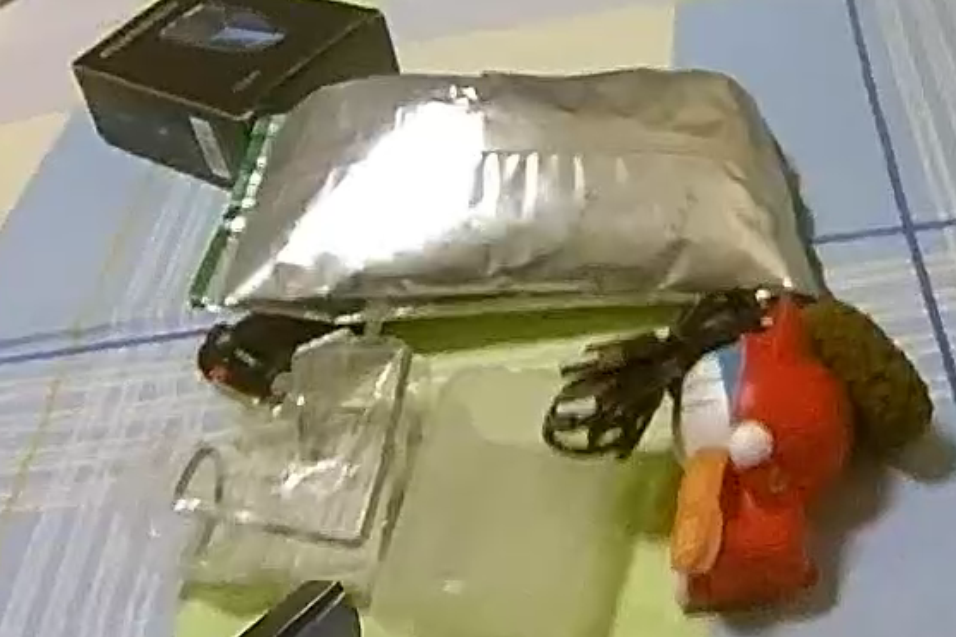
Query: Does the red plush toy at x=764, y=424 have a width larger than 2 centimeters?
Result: Yes.
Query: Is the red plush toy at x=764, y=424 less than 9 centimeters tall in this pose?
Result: Yes.
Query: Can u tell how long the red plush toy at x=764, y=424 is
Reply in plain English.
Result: Roughly 7.6 centimeters at its longest.
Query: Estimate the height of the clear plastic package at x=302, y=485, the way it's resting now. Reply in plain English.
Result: Its top is 2.1 centimeters up.
